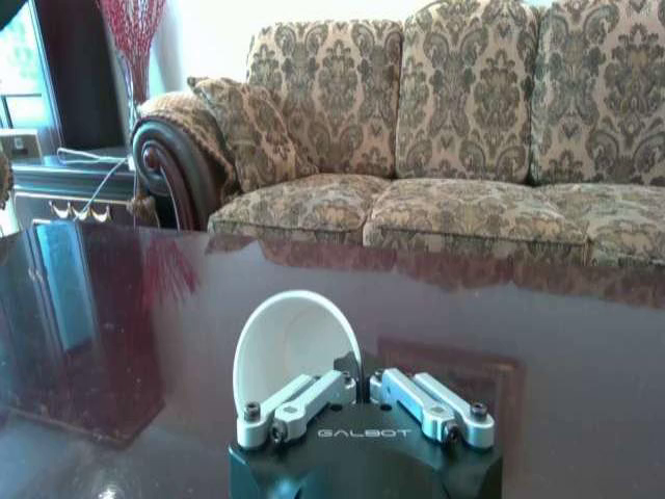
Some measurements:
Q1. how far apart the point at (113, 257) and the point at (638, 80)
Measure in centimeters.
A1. Looks like 162.8 cm.

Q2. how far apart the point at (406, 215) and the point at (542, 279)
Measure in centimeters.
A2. Looks like 51.3 cm.

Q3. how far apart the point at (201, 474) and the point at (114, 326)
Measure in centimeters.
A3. Looks like 24.0 cm.

